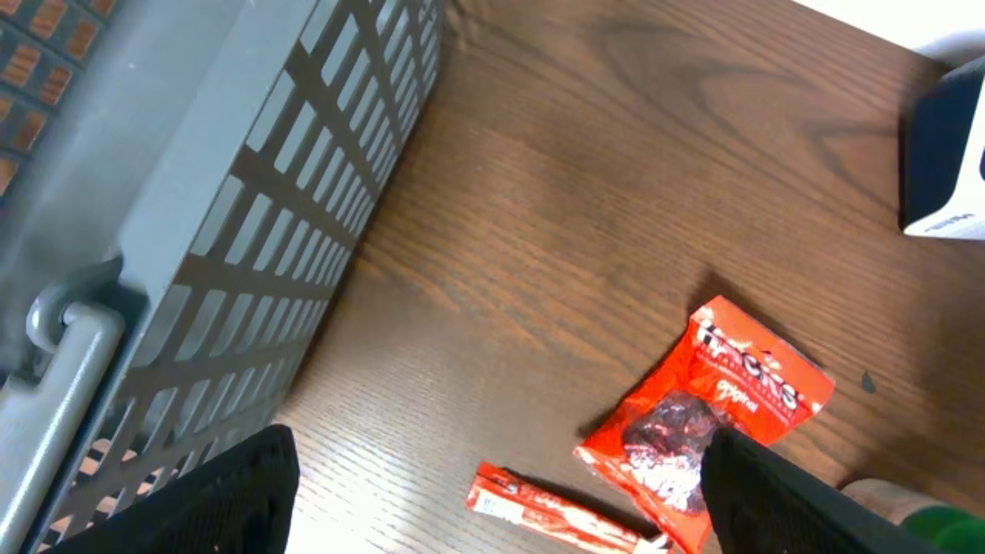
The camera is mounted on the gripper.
<question>Sideways distance, fingertips to the red snack bag at (733, 377)?</question>
<answer>right: 16.5cm</answer>
<question>L/R offset to the grey plastic basket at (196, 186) from the tips?</question>
<answer>left: 7.1cm</answer>
<question>Check the wrist cam and decide if the hand goes up or down to aim at the grey plastic basket.</question>
<answer>up</answer>
